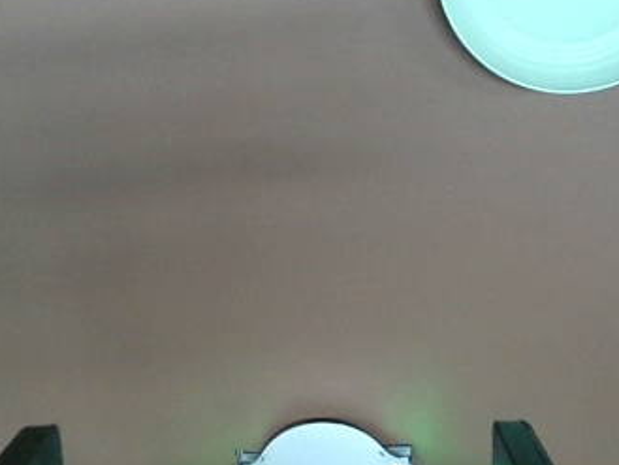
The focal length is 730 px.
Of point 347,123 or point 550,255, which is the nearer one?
point 347,123

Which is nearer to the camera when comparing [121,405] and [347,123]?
[347,123]

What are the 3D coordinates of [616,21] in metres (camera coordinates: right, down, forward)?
(0.251, -0.172, 0.576)

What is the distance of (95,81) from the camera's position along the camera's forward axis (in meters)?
0.625

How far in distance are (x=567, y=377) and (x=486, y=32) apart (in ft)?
1.188

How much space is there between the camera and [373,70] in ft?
1.994

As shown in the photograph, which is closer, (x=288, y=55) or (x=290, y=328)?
(x=288, y=55)

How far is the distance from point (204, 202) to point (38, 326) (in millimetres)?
222

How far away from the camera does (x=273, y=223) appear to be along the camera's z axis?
0.676 metres

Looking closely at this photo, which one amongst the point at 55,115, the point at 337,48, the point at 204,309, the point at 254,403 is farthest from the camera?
the point at 254,403

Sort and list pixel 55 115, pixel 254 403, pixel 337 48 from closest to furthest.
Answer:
1. pixel 337 48
2. pixel 55 115
3. pixel 254 403

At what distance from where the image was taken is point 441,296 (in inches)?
27.62

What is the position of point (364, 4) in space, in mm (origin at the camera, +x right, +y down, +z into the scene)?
(45, -187, 584)

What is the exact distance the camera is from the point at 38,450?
0.141 metres

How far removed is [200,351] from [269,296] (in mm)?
96

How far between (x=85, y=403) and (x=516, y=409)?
44.6cm

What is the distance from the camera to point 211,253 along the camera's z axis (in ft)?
2.274

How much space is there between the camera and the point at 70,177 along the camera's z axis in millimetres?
666

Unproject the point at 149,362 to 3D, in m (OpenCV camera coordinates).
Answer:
(-0.161, 0.130, 0.752)

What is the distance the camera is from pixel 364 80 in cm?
61.2

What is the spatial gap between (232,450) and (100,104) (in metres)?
0.394

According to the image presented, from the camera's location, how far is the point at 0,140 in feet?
2.145

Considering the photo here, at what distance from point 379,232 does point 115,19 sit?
29.8 cm
